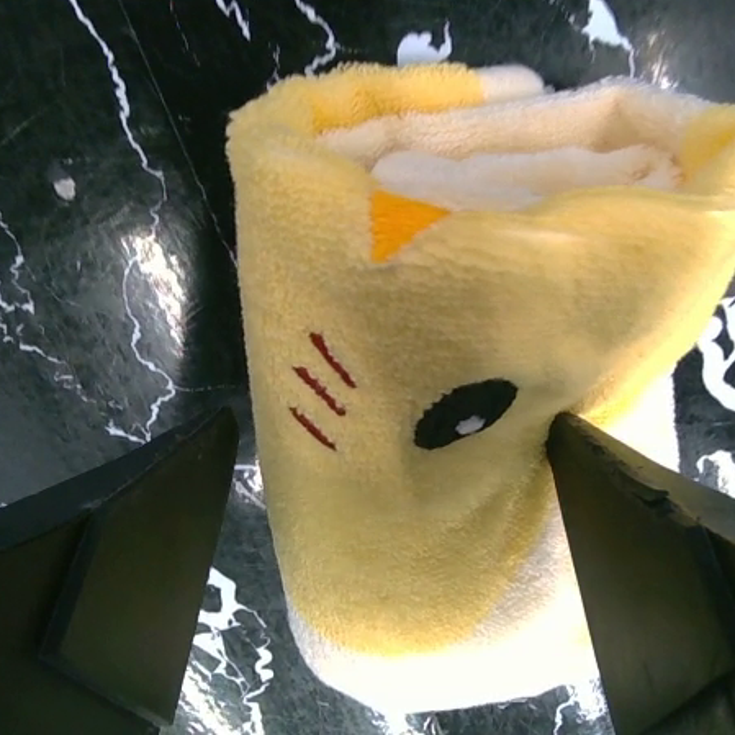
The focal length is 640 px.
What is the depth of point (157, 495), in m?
0.102
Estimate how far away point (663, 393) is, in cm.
14.8
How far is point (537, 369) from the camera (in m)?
0.119
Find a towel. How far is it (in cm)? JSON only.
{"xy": [483, 252], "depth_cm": 10.2}
